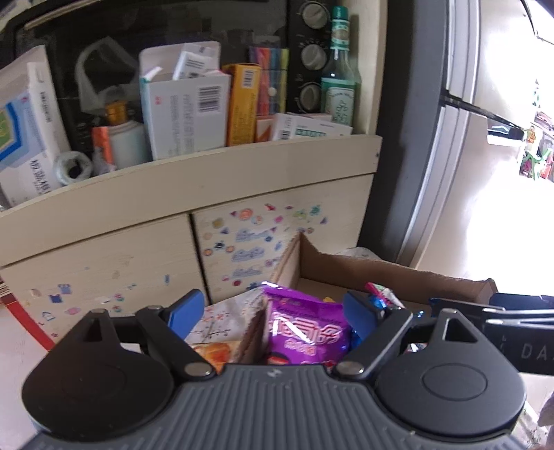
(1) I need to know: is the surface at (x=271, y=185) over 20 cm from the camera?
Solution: yes
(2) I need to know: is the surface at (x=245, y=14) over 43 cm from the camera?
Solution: no
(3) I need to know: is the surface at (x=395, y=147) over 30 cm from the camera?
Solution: yes
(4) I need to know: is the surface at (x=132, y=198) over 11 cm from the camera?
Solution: yes
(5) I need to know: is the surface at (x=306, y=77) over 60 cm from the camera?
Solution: no
